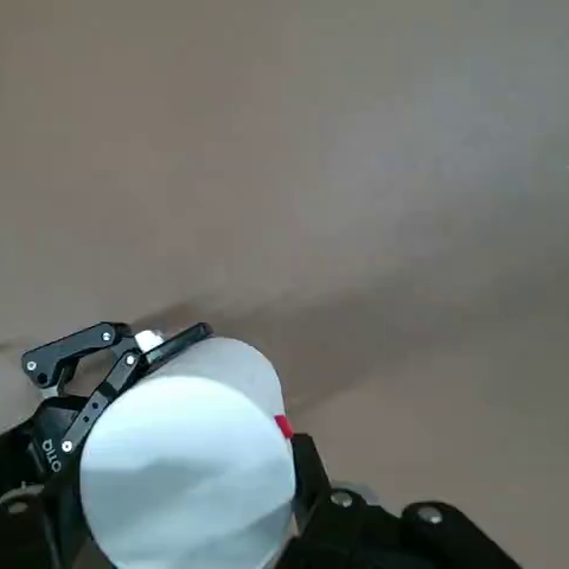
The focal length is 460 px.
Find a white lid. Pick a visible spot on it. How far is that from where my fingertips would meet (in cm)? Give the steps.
Where the fingertips would meet: pixel (200, 447), depth ≈ 15.6 cm
White lid: pixel (189, 474), depth ≈ 11.5 cm
Forward = object depth - fingertip depth = 11.5 - 15.6 = -4.1 cm
Right of the fingertips ≈ -0.1 cm
Down from the fingertips ≈ -0.7 cm
Straight-line distance = √(forward² + right² + down²) = √((-4.1)² + (-0.1)² + (-0.7)²) = 4.2 cm
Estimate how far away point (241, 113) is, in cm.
32.5
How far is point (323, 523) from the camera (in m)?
0.095
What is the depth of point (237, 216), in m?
0.324
